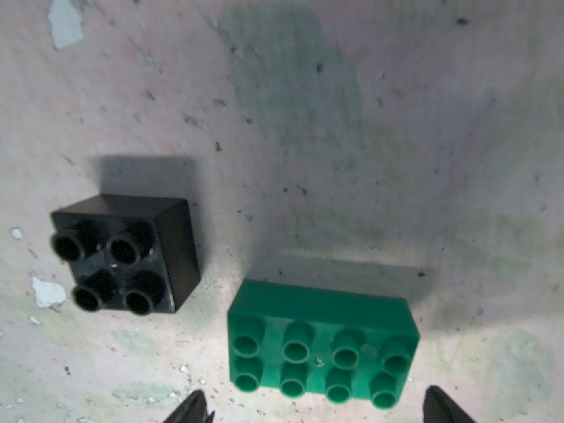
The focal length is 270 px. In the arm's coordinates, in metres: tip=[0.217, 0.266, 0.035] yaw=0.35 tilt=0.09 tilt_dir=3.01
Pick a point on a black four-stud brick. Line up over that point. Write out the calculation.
Black four-stud brick: at (122, 254)
Spot straight below the gripper: (312, 389)
Offset right in the picture ≈ -0.057 m
Offset up in the picture ≈ 0.051 m
Picture right, in the arm's axes = (cos(yaw), sin(yaw)) = (cos(0.35), sin(0.35)) = (0.939, 0.343)
Picture up, in the arm's axes = (-sin(yaw), cos(yaw)) = (-0.343, 0.939)
Move = offset right × picture right + offset up × picture up = -0.057 × (0.939, 0.343) + 0.051 × (-0.343, 0.939) = (-0.071, 0.028) m
New position = tip + move = (0.217, 0.266) + (-0.071, 0.028) = (0.146, 0.294) m
Length of the move = √((-0.071)² + 0.028²) = 0.076 m
Lined up before moving (within 0.02 m)? 0.076 ≥ 0.02, so no
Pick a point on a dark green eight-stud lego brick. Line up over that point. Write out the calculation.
Dark green eight-stud lego brick: at (321, 346)
Spot straight below the gripper: (312, 389)
Offset right in the picture ≈ 0.003 m
Offset up in the picture ≈ 0.019 m
Picture right, in the arm's axes = (cos(yaw), sin(yaw)) = (cos(0.35), sin(0.35)) = (0.939, 0.343)
Picture up, in the arm's axes = (-sin(yaw), cos(yaw)) = (-0.343, 0.939)
Move = offset right × picture right + offset up × picture up = 0.003 × (0.939, 0.343) + 0.019 × (-0.343, 0.939) = (-0.004, 0.019) m
New position = tip + move = (0.217, 0.266) + (-0.004, 0.019) = (0.213, 0.285) m
Length of the move = √((-0.004)² + 0.019²) = 0.019 m
Lined up before moving (within 0.02 m)? 0.019 < 0.02, so yes
